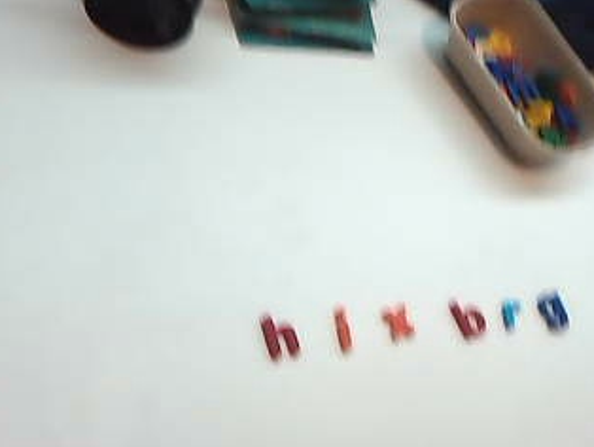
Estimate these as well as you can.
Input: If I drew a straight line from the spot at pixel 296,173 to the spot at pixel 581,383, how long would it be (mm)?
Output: about 282 mm
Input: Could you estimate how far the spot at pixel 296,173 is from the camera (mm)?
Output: about 676 mm
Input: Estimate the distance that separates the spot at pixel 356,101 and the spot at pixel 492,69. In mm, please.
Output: about 149 mm
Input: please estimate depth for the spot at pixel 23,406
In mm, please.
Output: about 523 mm
